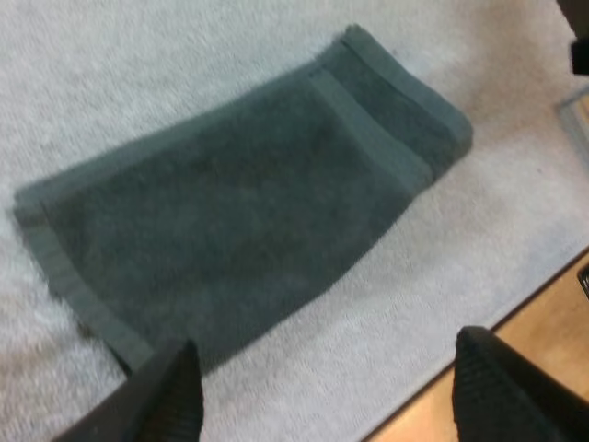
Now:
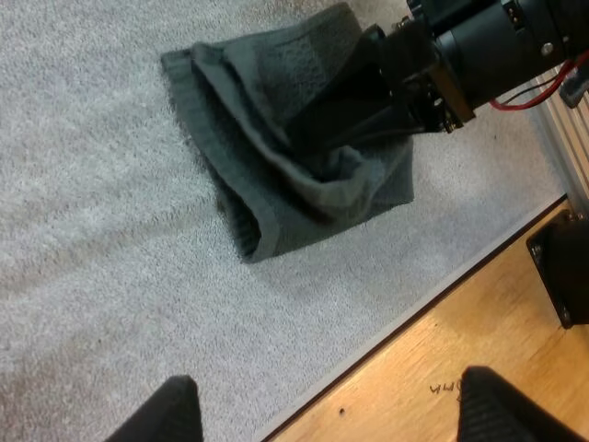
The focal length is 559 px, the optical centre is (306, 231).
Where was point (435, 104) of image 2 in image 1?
moved
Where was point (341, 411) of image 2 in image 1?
out of view
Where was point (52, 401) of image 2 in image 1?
out of view
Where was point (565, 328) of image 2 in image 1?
out of view
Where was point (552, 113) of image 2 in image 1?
out of view
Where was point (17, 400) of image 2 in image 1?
out of view
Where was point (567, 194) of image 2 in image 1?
out of view
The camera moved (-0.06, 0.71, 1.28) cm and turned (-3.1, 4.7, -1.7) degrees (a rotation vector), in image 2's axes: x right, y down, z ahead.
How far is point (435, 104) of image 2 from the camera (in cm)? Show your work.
In image 1: it moved, so can't triangulate
Depth ≈ 28.0 cm
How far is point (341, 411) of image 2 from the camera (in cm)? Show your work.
In image 1: out of view, so can't triangulate
Depth ≈ 36.5 cm
